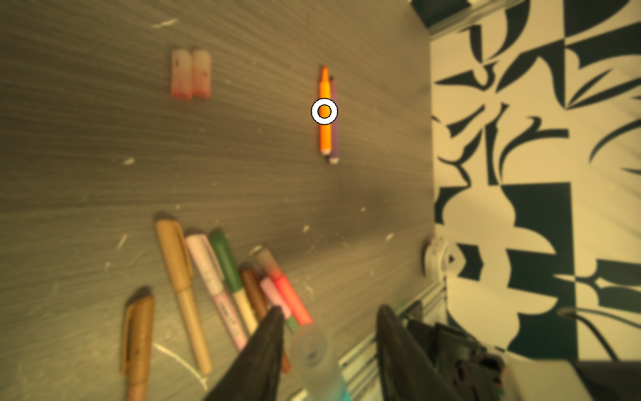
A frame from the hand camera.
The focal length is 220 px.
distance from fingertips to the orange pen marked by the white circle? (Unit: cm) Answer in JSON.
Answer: {"estimate_cm": 28}
